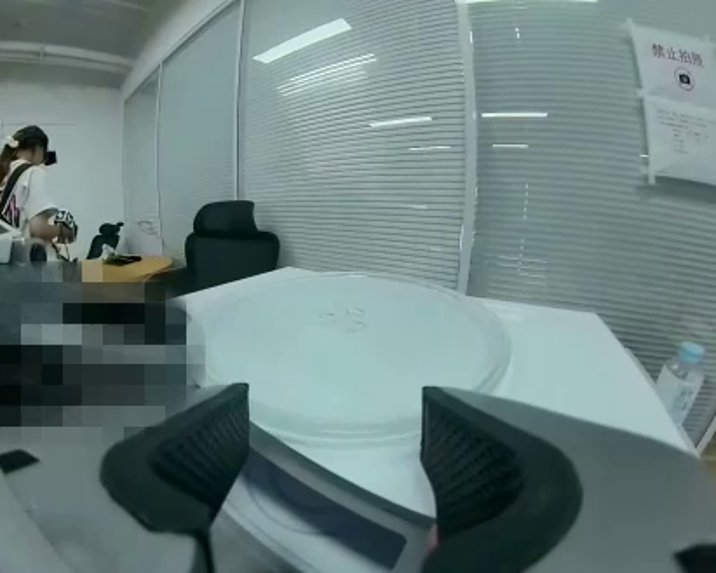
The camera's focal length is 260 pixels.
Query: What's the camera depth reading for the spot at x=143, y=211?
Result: 1841 mm
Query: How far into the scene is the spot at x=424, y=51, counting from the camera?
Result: 639 mm
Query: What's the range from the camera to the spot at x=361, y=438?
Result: 121 mm
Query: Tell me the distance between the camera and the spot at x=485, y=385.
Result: 159 mm
